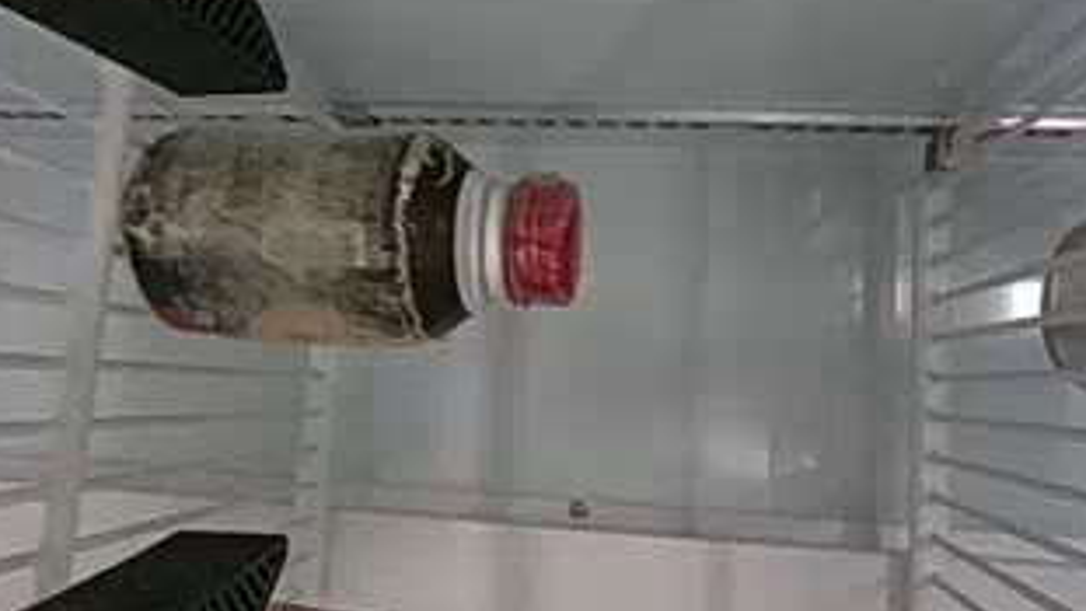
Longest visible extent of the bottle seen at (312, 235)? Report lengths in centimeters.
12.9
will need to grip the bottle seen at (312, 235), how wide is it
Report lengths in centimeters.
5.9
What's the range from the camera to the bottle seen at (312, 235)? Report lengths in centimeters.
20.6
